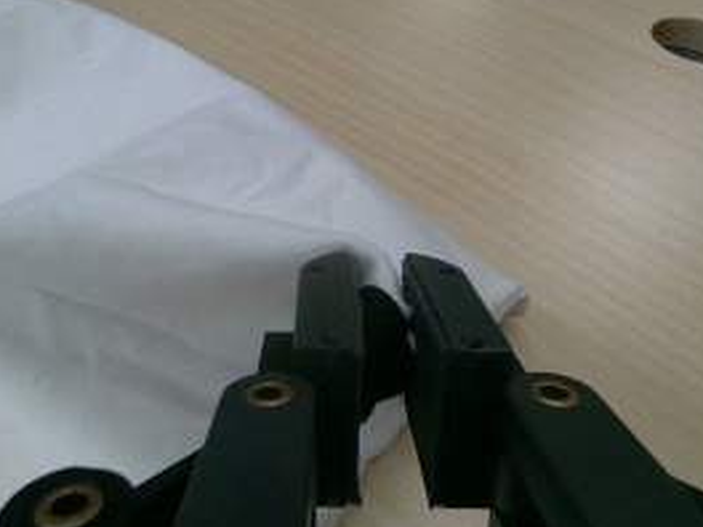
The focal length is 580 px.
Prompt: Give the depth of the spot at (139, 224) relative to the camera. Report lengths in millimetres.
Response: 143 mm.

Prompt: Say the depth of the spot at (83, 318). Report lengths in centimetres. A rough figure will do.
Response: 17 cm.

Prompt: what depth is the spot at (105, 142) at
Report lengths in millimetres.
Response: 185 mm.

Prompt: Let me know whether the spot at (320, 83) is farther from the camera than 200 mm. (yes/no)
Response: Yes.

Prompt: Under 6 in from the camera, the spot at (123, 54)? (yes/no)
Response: No.

